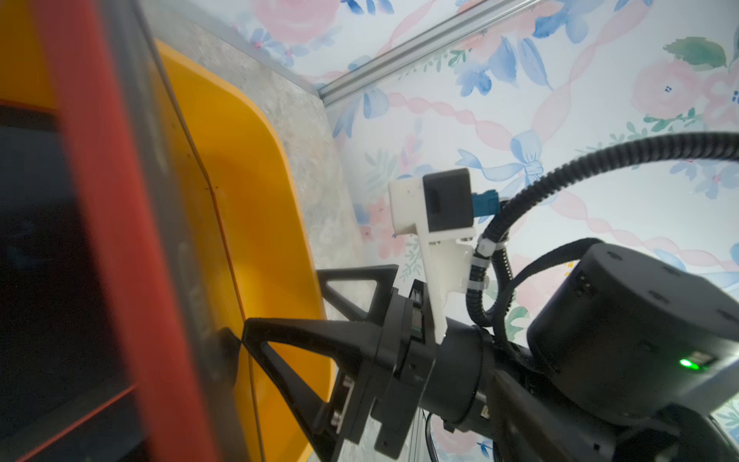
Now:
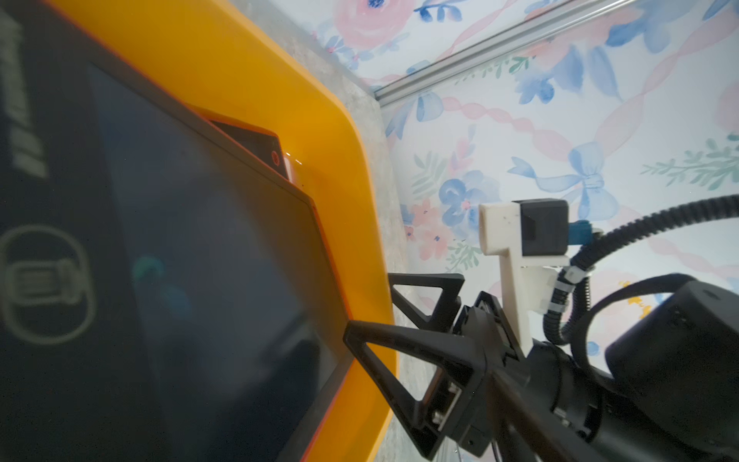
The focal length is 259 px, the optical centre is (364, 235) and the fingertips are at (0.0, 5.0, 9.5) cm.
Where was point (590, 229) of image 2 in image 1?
[497, 198]
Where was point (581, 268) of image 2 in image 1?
[492, 239]
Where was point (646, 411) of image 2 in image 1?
[561, 388]
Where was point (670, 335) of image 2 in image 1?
[577, 304]
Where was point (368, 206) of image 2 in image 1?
[289, 196]
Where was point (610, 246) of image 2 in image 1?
[515, 213]
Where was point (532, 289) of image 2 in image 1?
[447, 267]
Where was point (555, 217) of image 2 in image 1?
[458, 187]
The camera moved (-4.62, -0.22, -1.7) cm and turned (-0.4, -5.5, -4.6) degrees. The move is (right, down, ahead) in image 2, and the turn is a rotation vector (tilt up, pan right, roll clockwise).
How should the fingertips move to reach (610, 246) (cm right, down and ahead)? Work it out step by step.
Match in image 1: (515, 213)
Lens distortion: small
Corrected for the turn = (515, 213) rotated by (0.4, 5.5, 4.6) degrees = (552, 224)
Parallax in x = 552 - 610 = -58 px
Pixels from centre = 552 - 364 = 188 px
Depth = (focal length * move right - pixels from centre * move ahead) / parallax = (259 * (-4.62) - 188 * (-1.7)) / (-58) = (-1196.58 - (-319.6)) / (-58) = -876.98 / (-58) = 15.1 cm
Right of the camera = (x - centre x) * depth / focal length = (610 - 364) * 15.1 / 259 = 14.3 cm
Down from the camera = (y - centre y) * depth / focal length = (246 - 235) * 15.1 / 259 = 0.6 cm
From the fingertips = (right, down, depth) - fingertips = (14.3, 0.6, 15.1) - (0.0, 5.0, 9.5) = (14.3, -4.4, 5.6) cm
Is that point where the fingertips would close? no
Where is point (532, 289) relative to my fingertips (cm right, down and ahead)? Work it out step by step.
Match in image 1: (447, 267)
Lens distortion: small
Corrected for the turn = (447, 267) rotated by (0.4, 5.5, 4.6) degrees = (472, 274)
Parallax in x = 472 - 532 = -60 px
Pixels from centre = 472 - 364 = 108 px
Depth = (focal length * move right - pixels from centre * move ahead) / parallax = (259 * (-4.62) - 108 * (-1.7)) / (-60) = (-1196.58 - (-183.6)) / (-60) = -1012.98 / (-60) = 16.9 cm
Right of the camera: about 10.9 cm
Down from the camera: about 3.3 cm
From the fingertips = (right, down, depth) - fingertips = (10.9, 3.3, 16.9) - (0.0, 5.0, 9.5) = (10.9, -1.7, 7.4) cm
Is that point where the fingertips would close? no
